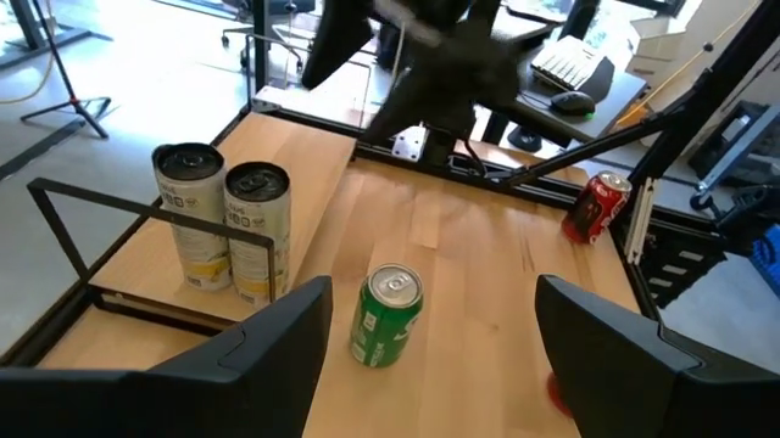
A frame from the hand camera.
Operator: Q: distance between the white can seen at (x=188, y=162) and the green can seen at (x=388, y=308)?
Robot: 21.9 cm.
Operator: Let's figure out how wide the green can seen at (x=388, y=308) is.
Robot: 5.8 cm.
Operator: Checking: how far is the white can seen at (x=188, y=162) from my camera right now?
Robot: 33.7 cm.
